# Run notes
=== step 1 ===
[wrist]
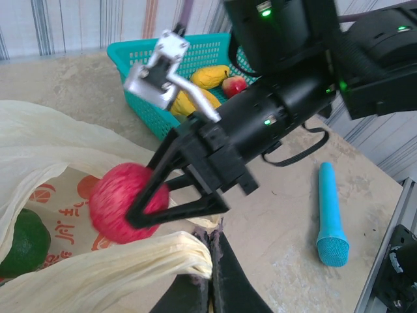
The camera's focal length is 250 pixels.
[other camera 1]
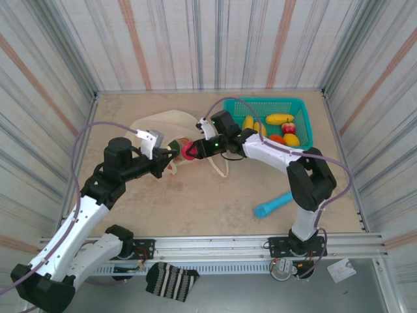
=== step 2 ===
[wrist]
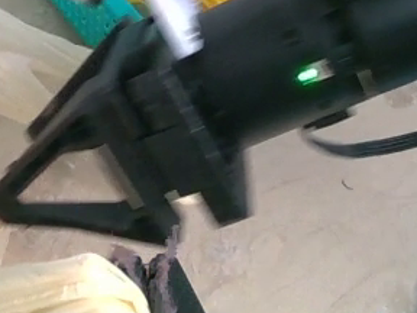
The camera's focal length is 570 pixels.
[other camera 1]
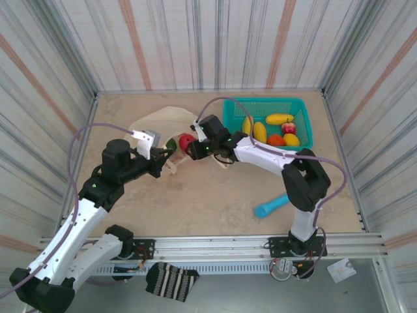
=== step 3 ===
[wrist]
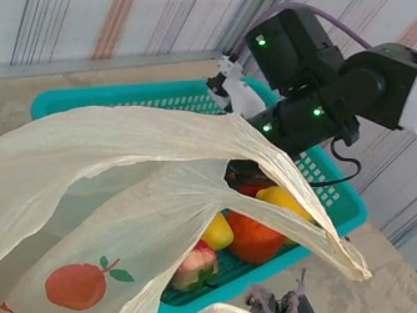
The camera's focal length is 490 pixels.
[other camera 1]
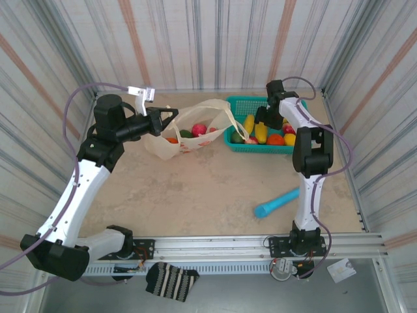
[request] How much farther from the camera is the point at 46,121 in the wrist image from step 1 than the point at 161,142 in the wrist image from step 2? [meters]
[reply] 0.142 meters
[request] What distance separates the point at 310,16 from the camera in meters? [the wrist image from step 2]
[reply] 0.192 meters
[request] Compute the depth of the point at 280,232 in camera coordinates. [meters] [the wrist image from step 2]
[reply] 0.445 meters
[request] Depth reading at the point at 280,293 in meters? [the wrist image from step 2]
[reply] 0.416 meters
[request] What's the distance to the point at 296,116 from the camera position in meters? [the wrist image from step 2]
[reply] 0.209 meters
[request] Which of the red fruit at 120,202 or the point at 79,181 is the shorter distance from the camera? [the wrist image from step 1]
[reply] The red fruit at 120,202
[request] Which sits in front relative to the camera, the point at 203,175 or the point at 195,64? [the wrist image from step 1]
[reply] The point at 203,175
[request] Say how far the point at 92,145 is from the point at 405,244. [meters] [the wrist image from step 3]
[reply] 0.696 meters
